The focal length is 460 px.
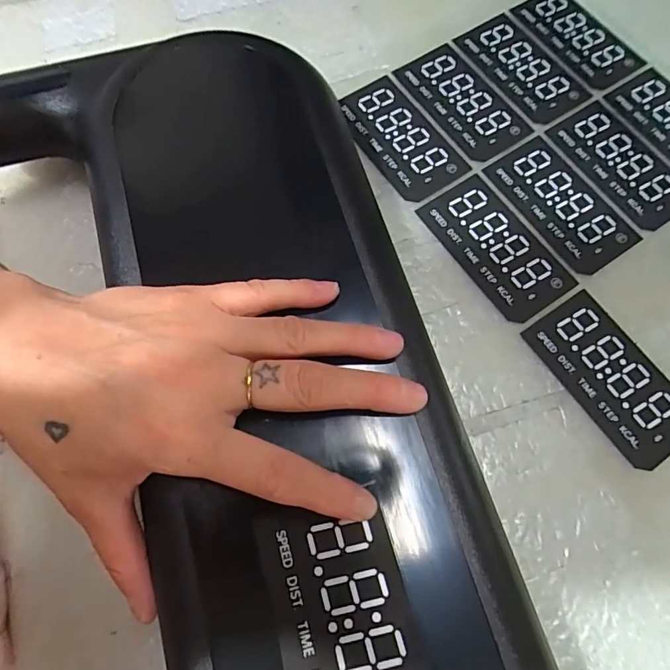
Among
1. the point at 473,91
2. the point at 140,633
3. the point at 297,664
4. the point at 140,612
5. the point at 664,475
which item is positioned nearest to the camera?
the point at 297,664

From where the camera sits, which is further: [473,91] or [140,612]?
[473,91]

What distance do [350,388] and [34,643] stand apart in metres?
0.189

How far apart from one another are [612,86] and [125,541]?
1.294 feet

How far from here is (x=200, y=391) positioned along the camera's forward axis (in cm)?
16.6

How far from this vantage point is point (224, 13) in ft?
1.098

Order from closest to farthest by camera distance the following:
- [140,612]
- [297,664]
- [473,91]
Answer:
[297,664] < [140,612] < [473,91]

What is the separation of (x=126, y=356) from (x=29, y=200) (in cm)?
18.5

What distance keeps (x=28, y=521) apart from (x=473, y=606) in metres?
0.211

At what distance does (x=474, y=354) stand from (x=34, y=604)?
0.813 ft

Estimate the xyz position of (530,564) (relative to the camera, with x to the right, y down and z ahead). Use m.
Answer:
(0.093, 0.109, 0.219)

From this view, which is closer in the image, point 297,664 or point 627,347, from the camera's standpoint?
point 297,664

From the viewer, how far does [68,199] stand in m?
0.285

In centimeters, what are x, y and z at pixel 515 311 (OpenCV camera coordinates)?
(10.2, -1.3, 25.9)

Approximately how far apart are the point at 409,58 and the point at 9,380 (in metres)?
0.309

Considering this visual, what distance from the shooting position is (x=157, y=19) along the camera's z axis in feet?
1.076

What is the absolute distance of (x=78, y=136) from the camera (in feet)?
0.830

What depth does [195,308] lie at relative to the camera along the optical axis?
0.181m

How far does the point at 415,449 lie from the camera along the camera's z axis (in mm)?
188

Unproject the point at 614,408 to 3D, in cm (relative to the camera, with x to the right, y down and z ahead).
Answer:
(14.7, 3.9, 24.3)

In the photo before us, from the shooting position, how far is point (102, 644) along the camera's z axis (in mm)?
208

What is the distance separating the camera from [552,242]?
275 millimetres

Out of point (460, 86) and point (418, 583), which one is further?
point (460, 86)
